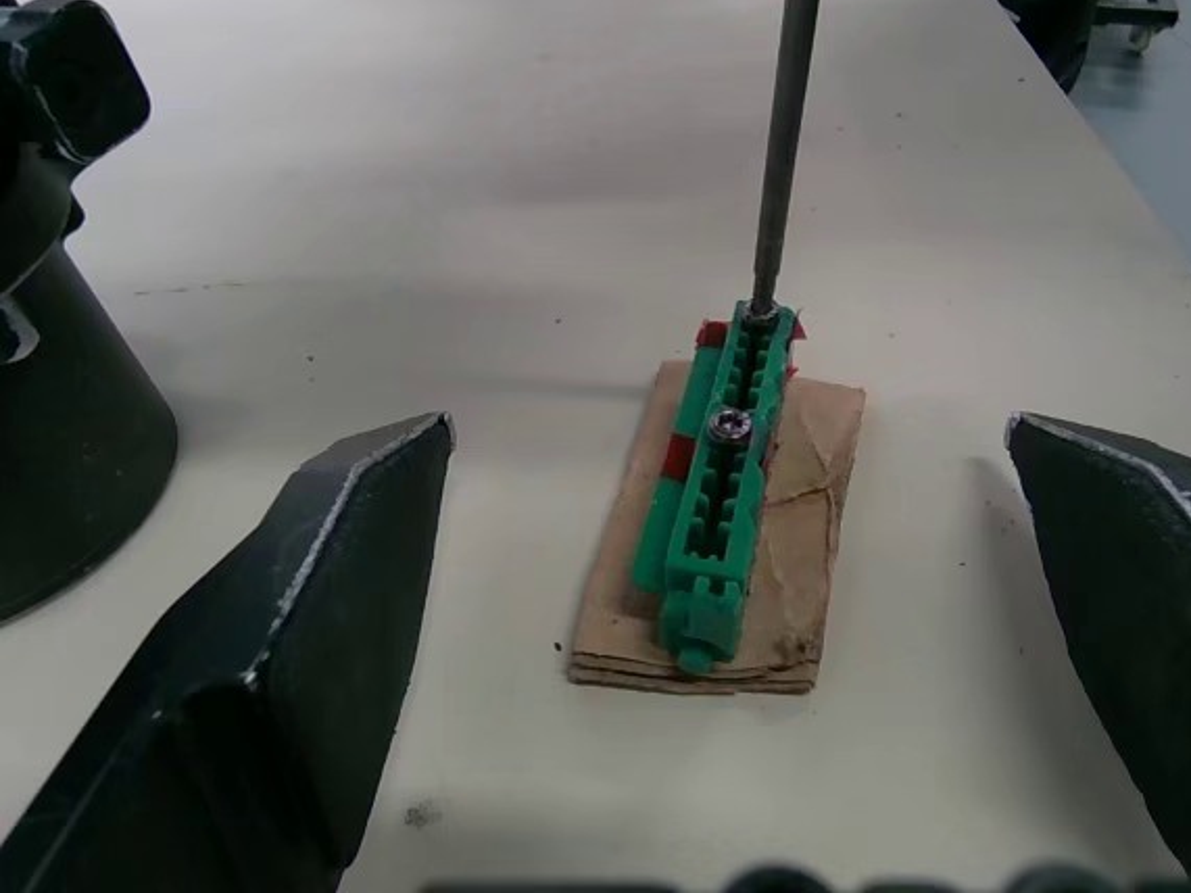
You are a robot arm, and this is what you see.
- Give me the longest visible dimension of the small green terminal block located at (701, 526). Answer in millimetres. Number only.
= 44
